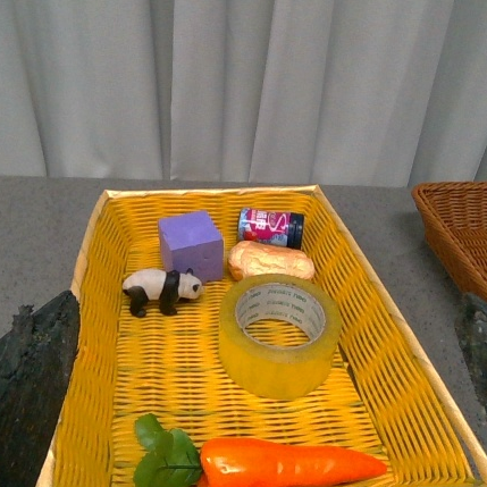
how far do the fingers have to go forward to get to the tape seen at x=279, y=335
258 mm more.

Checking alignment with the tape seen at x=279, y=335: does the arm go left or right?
Right.

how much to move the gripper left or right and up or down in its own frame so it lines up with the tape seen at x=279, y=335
You'd move 48 mm to the right and 255 mm down.

